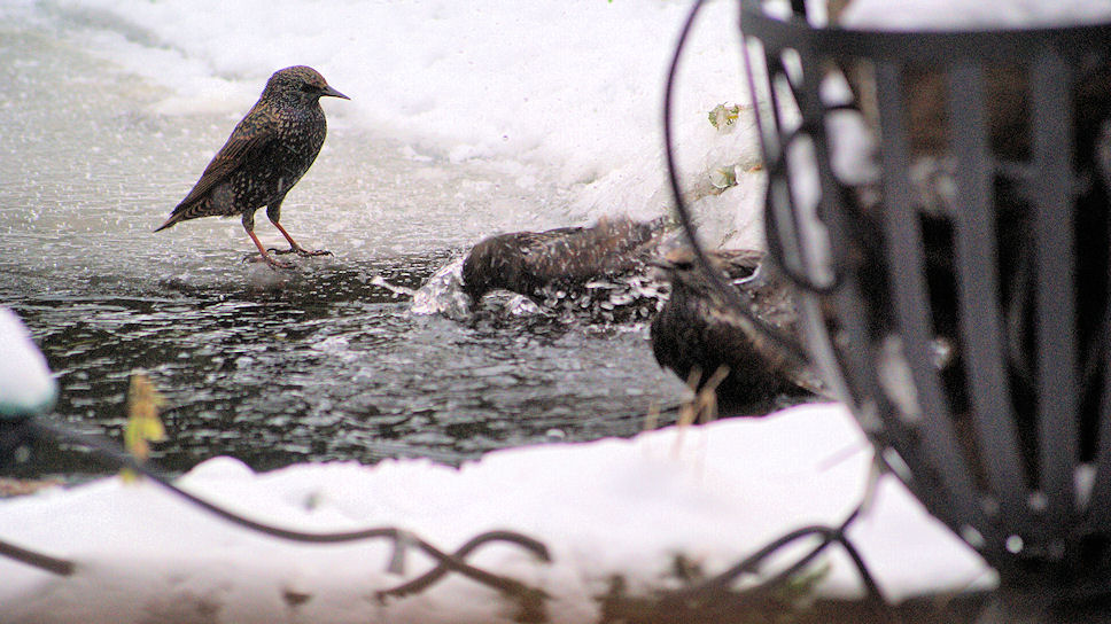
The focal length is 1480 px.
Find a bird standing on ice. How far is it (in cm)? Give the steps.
Position in the image: (265, 157)
Opposite edges: (157, 231), (318, 72)
Apparent span = √((318 − 157)² + (231 − 72)²) = 226 px
Real span ≈ 19.6 cm
Depth = focal length × real span ÷ apparent span = 1480 × 19.6 ÷ 226 = 128.4 cm
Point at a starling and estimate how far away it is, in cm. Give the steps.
Position in the image: (568, 266)
Opposite edges: (463, 271), (653, 252)
Apparent span = √((653 − 463)² + (271 − 252)²) = 191 px
Real span ≈ 14.7 cm
Depth = focal length × real span ÷ apparent span = 1480 × 14.7 ÷ 191 = 113.9 cm
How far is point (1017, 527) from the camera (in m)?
0.654
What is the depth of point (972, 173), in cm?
61.3
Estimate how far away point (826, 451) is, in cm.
75.1
